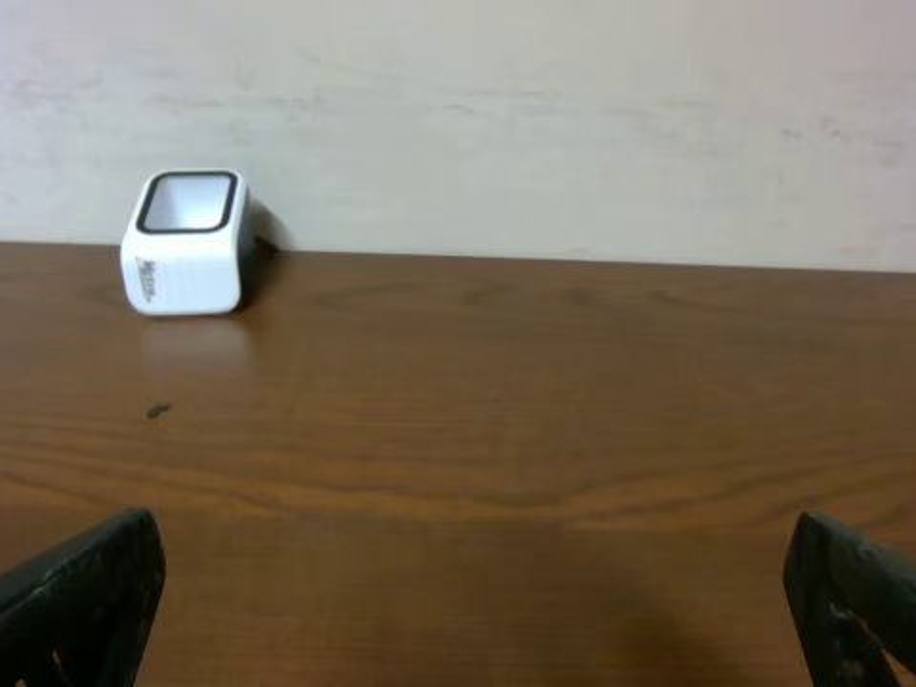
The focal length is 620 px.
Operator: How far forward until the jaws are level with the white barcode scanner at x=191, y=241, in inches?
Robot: 15.3
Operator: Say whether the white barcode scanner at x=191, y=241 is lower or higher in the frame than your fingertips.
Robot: Higher.
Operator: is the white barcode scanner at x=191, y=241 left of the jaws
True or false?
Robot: True.
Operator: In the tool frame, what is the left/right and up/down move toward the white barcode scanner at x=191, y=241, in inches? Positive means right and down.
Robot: (-8.4, 2.2)
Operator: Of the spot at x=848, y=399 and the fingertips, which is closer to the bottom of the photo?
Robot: The fingertips.
